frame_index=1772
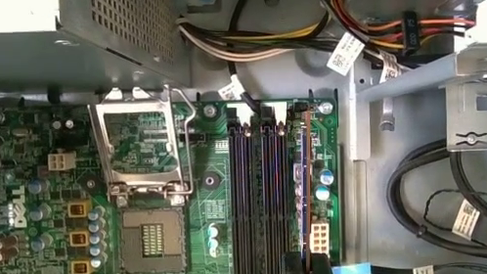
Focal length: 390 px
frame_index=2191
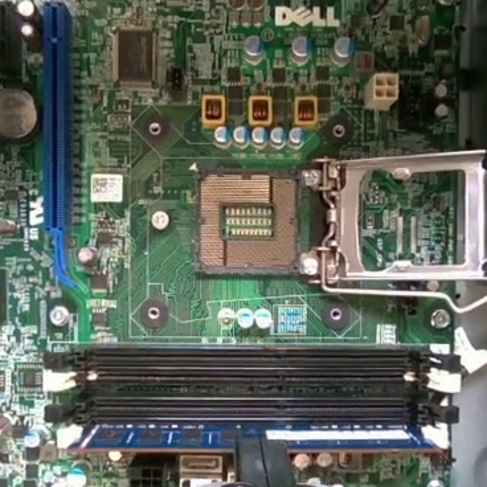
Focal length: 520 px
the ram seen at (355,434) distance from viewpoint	7.8 inches
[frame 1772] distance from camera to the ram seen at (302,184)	9.1 inches
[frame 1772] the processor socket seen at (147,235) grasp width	1.6 inches
